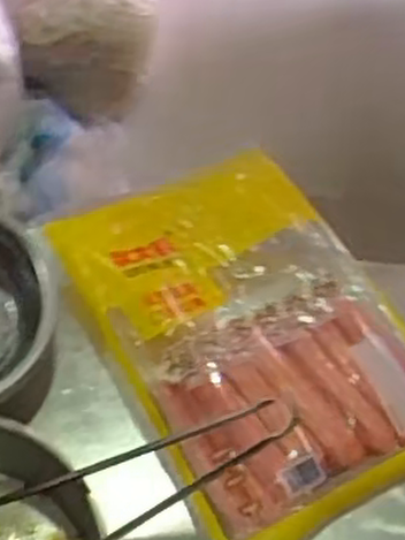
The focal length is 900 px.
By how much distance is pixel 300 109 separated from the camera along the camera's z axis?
5.728ft

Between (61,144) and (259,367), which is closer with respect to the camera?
(259,367)

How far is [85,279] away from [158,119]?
1030mm

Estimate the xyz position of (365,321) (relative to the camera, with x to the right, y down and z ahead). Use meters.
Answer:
(0.126, 0.041, 0.705)

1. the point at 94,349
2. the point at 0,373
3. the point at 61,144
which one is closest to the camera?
the point at 0,373

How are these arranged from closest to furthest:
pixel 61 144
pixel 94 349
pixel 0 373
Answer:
1. pixel 0 373
2. pixel 94 349
3. pixel 61 144

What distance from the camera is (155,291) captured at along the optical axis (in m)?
0.68

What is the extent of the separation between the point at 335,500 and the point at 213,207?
0.25 meters

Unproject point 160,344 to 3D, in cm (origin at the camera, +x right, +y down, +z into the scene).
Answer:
(-3.2, 5.6, 67.1)

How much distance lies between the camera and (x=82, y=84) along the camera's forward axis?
1575 mm

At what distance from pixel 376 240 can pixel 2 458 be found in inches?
47.72

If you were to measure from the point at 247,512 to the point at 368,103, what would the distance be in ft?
4.11

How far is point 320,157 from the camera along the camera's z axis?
5.759 ft

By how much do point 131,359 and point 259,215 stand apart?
16.0 centimetres

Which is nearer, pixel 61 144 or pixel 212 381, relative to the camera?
pixel 212 381

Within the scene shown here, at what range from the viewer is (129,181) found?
1.64m

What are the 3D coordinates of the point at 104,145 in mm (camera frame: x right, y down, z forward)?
(-170, -212, 1566)

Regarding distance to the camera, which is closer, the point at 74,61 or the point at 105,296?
the point at 105,296

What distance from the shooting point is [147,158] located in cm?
163.9

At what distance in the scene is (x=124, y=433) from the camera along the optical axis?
670 mm

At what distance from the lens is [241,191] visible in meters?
0.74

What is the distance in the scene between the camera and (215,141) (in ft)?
5.63

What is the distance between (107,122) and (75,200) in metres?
0.15
